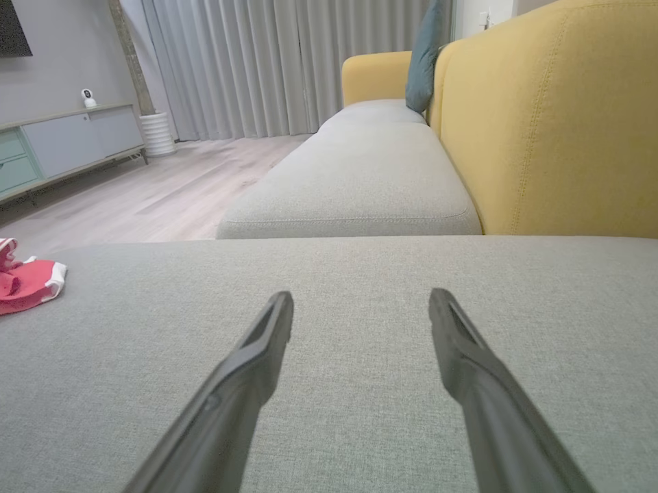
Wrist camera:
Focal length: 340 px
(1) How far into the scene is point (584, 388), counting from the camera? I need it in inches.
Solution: Approx. 8.6 inches.
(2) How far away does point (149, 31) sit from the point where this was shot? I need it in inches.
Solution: Approx. 147.0 inches.
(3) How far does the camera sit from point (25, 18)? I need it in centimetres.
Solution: Approx. 249.0 centimetres.
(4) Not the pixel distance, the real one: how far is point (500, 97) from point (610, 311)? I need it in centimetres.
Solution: Approx. 46.7 centimetres.
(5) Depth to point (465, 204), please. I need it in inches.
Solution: Approx. 26.7 inches.
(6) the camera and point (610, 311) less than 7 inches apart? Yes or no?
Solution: No.
